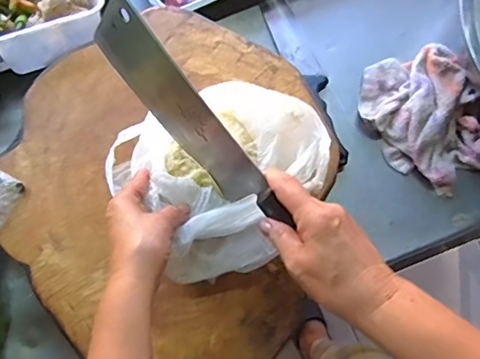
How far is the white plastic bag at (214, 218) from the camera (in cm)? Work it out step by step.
Opposite edges: (105, 177), (328, 177)
Actual size ≈ 23.3 cm
Apparent size = 328 − 105 = 223 px
Focal length ≈ 510 px
Depth = focal length × actual size / apparent size = 510 × 23.3 / 223 = 53.3 cm
